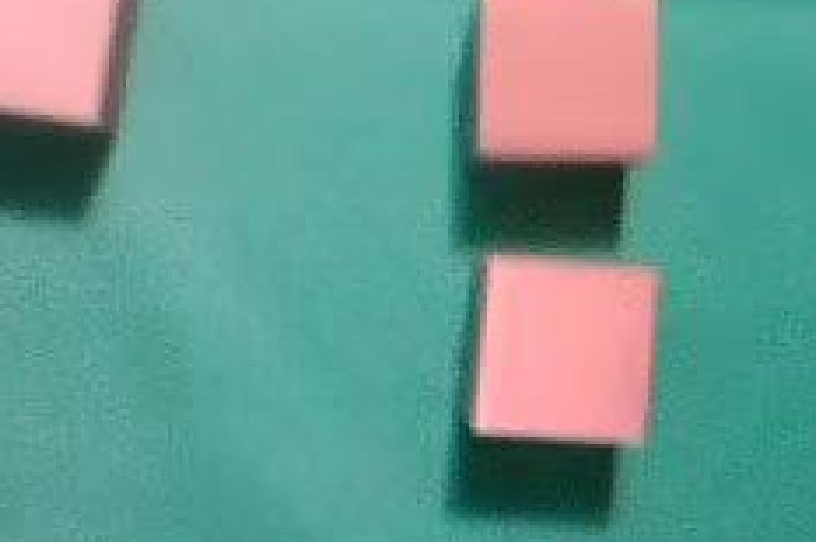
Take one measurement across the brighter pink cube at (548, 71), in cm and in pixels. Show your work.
Actual size ≈ 2.8 cm
Endpoints: (481, 71), (656, 71)
Size in pixels = 656 - 481 = 175 px
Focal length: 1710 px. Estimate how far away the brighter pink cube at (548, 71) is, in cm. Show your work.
Depth = focal length × actual size / size in pixels = 1710 × 2.8 / 175 = 27.4 cm
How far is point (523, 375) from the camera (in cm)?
27.8
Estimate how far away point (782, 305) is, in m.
0.310
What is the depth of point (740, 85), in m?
0.308
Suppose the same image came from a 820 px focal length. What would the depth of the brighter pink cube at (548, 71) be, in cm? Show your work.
Depth = focal length × actual size / size in pixels = 820 × 2.8 / 175 = 13.1 cm
